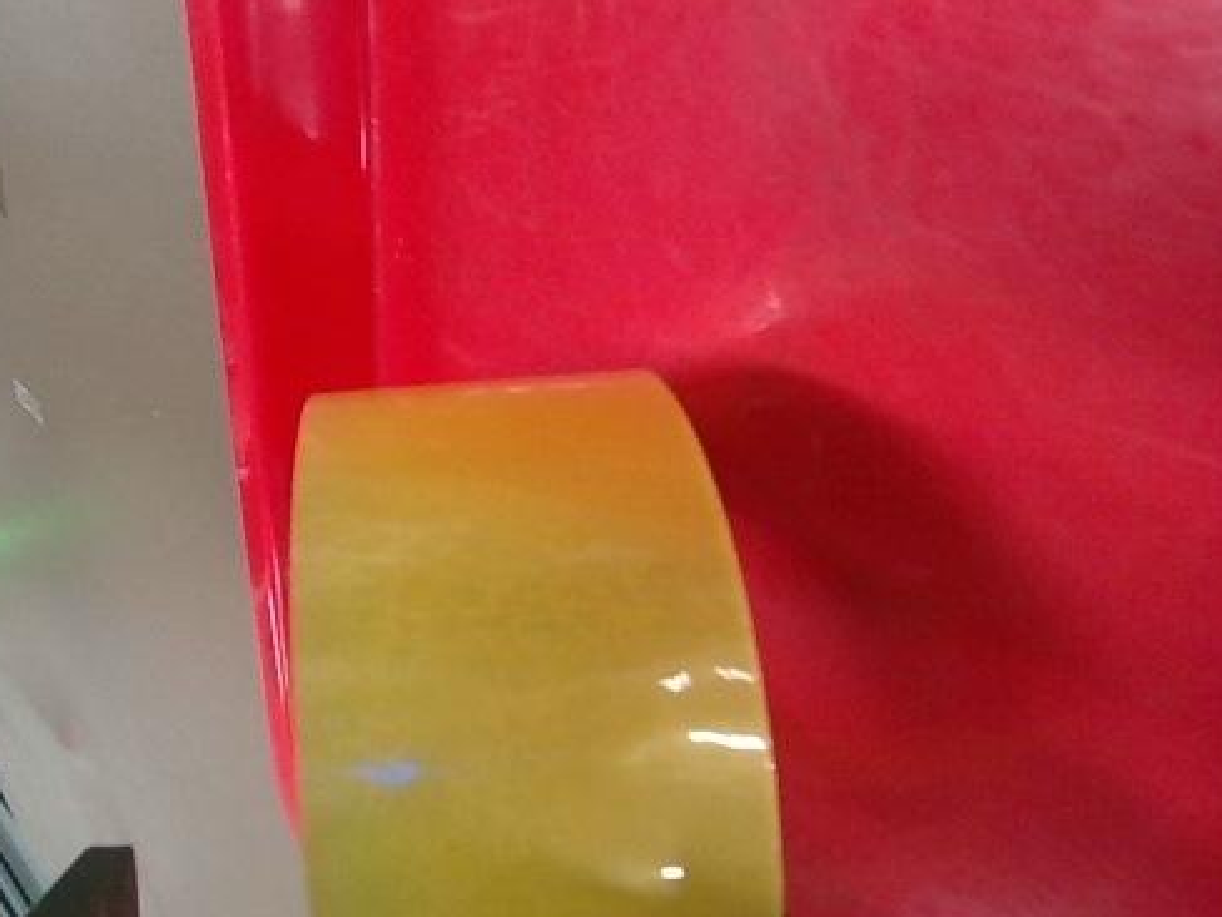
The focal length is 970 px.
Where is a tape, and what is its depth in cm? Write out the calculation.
Pixel: (529, 747)
Edge pixels: (299, 770), (769, 738)
Size in the image = √((769 - 299)² + (770 - 738)²) = 471 px
Physical size ≈ 5.1 cm
Depth = focal length · physical size / size in the image = 970 · 5.1 / 471 = 10.5 cm
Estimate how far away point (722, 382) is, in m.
0.162
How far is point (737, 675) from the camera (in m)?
0.107
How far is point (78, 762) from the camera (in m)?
0.677
